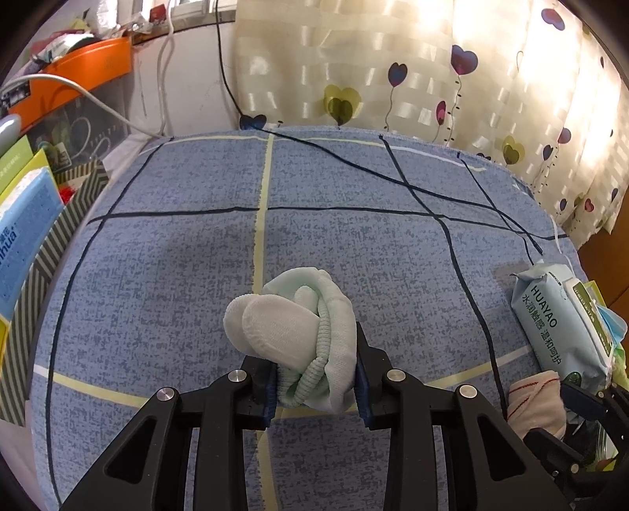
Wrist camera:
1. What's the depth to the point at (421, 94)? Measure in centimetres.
30.2 centimetres
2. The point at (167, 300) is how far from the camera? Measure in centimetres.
13.7 centimetres
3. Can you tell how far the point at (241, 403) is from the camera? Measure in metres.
0.070 metres
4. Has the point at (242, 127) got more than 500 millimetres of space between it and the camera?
No
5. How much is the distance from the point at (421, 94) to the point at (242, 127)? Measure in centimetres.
30.7 centimetres
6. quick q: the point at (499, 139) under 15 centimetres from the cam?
No
